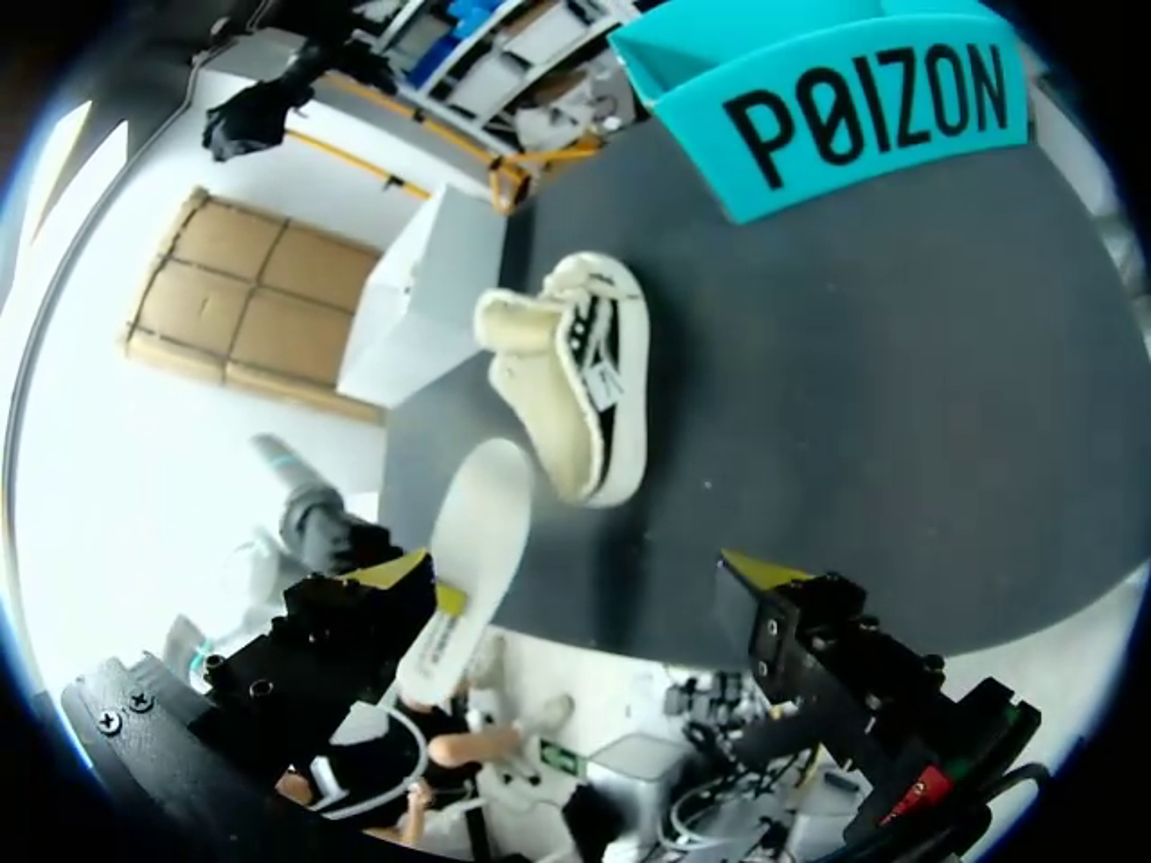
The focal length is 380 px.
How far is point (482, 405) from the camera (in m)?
0.522
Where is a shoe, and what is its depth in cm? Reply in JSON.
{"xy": [569, 346], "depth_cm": 28.3}
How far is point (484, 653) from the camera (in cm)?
146.8
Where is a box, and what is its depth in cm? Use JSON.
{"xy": [265, 322], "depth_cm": 108.9}
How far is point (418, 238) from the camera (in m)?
0.648
